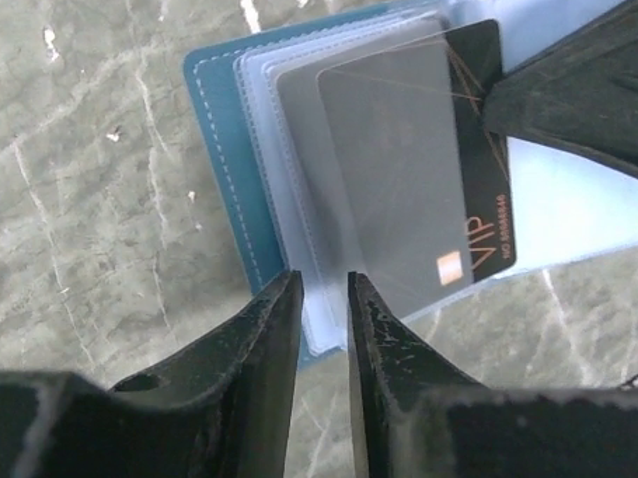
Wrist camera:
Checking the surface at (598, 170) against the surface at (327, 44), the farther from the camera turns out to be the surface at (598, 170).
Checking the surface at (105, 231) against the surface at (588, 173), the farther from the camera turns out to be the surface at (588, 173).
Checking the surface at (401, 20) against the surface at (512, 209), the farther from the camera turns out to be the surface at (512, 209).
